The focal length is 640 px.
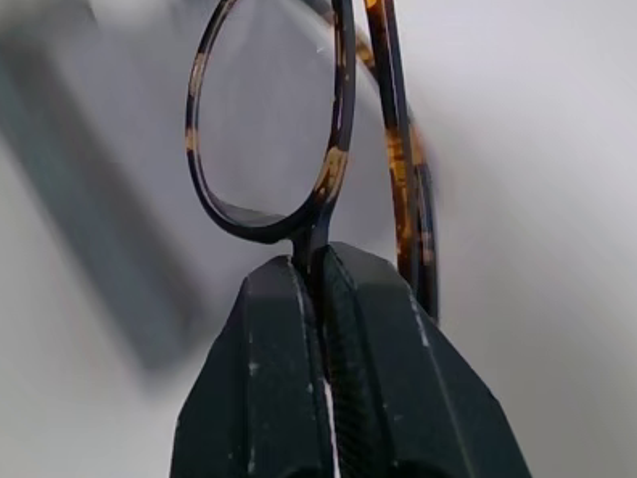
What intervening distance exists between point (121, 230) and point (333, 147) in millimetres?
146

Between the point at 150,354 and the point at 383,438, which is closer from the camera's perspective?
the point at 383,438

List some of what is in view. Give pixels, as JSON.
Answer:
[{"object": "thin tortoise-framed glasses", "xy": [269, 94]}]

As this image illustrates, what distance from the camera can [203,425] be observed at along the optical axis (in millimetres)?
63

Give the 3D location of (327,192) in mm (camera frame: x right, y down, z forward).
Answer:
(1, -7, 101)

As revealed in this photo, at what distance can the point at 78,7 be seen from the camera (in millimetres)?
274

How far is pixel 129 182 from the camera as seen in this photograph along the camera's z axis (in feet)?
0.773

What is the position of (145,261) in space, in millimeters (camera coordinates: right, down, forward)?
(-62, 8, 222)

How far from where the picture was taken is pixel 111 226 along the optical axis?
0.227 metres

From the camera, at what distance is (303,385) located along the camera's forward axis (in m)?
0.066

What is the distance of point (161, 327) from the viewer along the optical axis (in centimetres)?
21.1

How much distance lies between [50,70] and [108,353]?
129 mm

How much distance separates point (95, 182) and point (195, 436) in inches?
7.57

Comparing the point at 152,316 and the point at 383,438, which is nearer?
the point at 383,438

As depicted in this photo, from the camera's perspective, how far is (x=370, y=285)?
0.080 meters

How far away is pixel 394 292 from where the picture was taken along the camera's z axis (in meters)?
0.079
